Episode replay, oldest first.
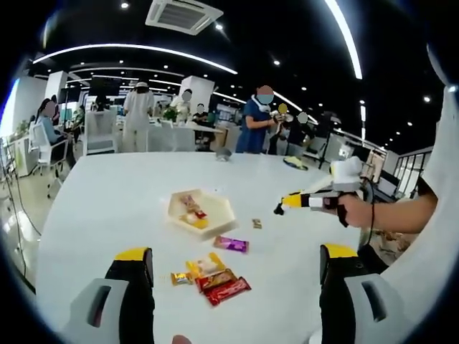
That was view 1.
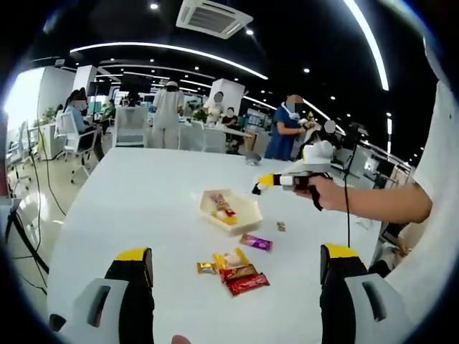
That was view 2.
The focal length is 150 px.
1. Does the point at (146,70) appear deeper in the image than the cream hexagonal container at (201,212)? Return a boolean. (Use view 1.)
true
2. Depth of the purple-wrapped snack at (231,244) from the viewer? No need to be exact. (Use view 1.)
About 36 cm.
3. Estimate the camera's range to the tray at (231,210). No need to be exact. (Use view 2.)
49 cm.
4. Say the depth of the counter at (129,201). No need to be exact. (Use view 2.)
40 cm or so.
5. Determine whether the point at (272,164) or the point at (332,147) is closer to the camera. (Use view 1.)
The point at (272,164) is nearer the lens.
